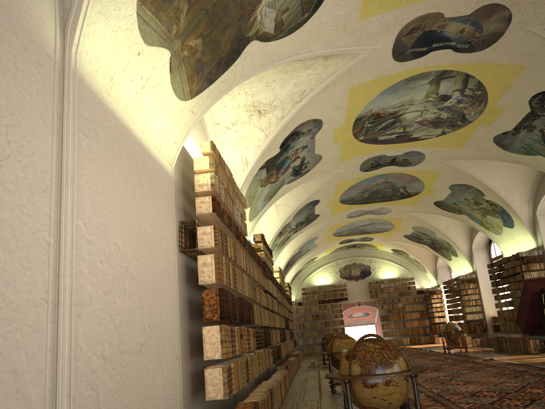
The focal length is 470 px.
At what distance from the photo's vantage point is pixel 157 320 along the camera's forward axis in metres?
5.87

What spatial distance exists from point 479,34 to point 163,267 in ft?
28.0

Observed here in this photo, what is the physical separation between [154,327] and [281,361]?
70.7ft

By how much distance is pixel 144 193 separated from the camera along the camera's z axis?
589cm

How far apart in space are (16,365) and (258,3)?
589cm

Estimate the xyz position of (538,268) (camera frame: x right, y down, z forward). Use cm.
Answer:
(1025, 209, 1819)

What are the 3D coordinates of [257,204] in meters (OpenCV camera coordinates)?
(-0.46, -0.28, 14.25)

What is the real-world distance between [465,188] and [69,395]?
61.8ft

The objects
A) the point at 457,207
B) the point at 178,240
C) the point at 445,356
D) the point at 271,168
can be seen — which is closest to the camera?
the point at 178,240

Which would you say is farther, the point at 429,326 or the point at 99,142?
the point at 429,326

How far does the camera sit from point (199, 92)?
7.36 m

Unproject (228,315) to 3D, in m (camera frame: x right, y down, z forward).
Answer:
(-0.72, 1.63, 7.63)

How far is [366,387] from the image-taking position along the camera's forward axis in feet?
18.3

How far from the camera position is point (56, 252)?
383 centimetres

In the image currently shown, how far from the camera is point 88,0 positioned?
14.3 feet

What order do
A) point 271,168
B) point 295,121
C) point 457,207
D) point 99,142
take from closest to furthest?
point 99,142, point 295,121, point 271,168, point 457,207

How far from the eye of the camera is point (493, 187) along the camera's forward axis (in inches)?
727

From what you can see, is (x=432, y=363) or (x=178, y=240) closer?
(x=178, y=240)

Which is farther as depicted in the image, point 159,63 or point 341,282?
point 341,282

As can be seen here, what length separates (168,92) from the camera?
21.3 feet

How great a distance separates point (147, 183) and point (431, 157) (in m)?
13.8

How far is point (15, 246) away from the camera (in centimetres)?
329

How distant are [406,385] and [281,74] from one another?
6.89m
